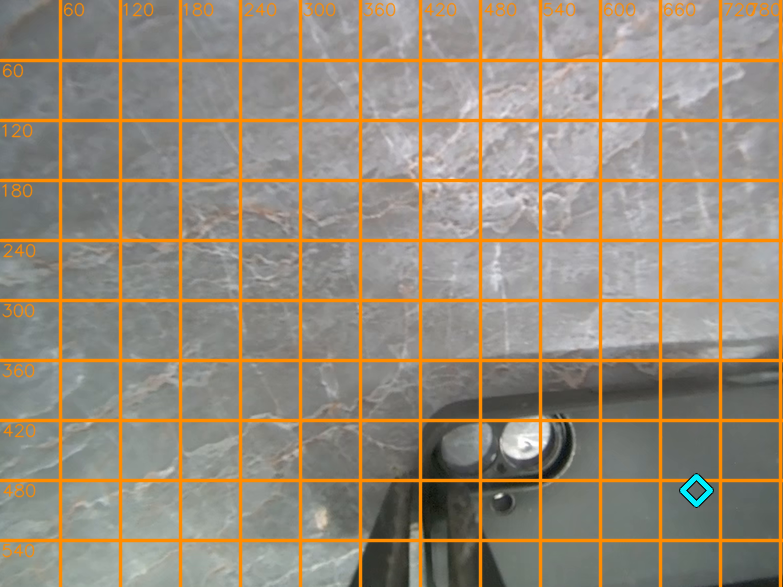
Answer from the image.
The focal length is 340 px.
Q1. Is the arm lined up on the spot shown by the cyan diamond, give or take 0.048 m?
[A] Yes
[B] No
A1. B

